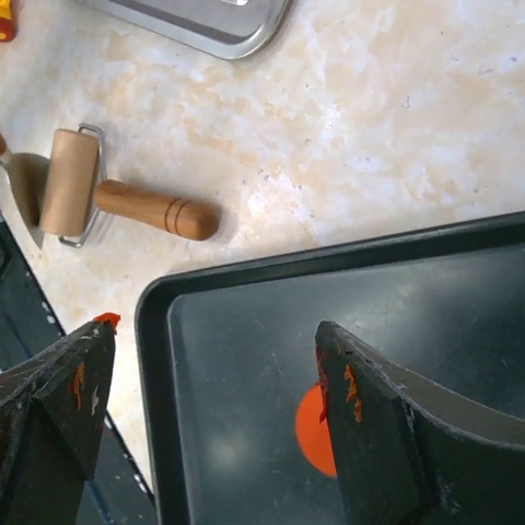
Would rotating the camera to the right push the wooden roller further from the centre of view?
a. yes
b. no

a

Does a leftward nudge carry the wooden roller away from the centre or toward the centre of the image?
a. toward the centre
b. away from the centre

b

